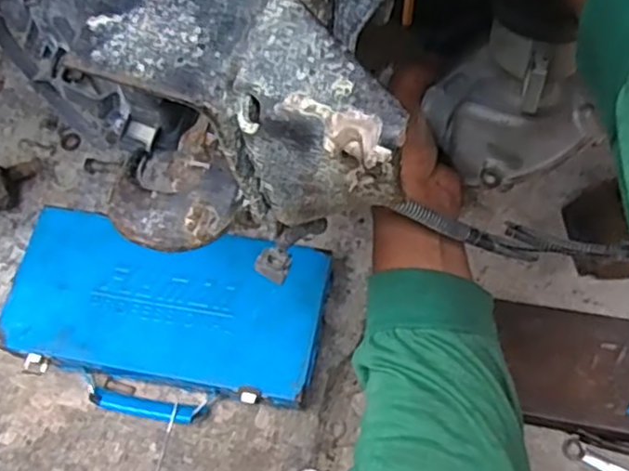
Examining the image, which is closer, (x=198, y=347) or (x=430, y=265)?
(x=430, y=265)

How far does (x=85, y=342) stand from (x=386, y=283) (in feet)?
1.179

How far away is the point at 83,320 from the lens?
0.664 meters

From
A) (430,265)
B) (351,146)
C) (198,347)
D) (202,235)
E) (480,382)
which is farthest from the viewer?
(198,347)

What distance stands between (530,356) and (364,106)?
0.487 m

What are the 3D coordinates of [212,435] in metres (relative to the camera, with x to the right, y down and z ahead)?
(-0.099, 0.194, 0.668)

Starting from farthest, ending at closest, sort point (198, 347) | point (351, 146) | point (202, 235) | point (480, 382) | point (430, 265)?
point (198, 347)
point (430, 265)
point (480, 382)
point (202, 235)
point (351, 146)

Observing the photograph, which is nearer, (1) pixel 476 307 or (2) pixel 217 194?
(2) pixel 217 194

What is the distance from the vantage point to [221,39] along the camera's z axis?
25.2cm

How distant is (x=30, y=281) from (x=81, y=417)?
5.73 inches

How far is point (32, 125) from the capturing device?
0.831 metres

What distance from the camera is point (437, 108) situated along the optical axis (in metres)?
0.482

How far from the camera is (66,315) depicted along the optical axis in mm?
668

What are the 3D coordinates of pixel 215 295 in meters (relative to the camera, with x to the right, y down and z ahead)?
(-0.097, 0.059, 0.671)

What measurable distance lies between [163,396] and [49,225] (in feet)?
0.698

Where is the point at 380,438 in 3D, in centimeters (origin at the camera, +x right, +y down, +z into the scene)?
(3.7, 11.3, 38.1)

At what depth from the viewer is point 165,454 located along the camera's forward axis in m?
0.666

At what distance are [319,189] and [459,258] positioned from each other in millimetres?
189

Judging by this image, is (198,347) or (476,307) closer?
(476,307)

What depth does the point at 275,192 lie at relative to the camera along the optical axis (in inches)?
11.70

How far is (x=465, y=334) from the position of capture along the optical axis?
403 mm

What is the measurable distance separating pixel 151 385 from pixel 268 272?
0.829 ft

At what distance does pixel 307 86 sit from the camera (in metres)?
0.243
